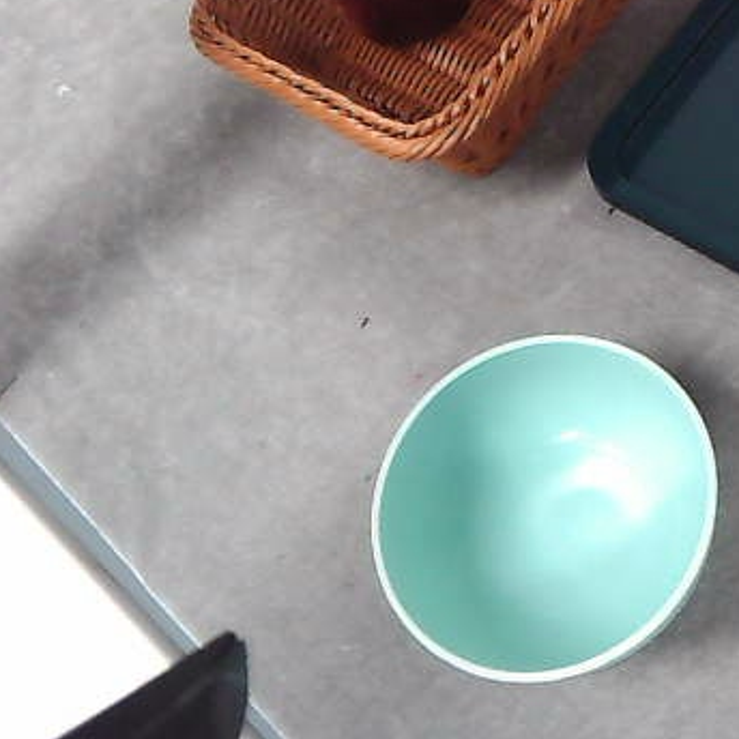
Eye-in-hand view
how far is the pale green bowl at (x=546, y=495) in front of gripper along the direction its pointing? 22.8 cm
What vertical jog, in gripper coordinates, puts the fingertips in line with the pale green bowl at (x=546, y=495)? down: 8.4 cm
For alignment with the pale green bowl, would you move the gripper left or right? right
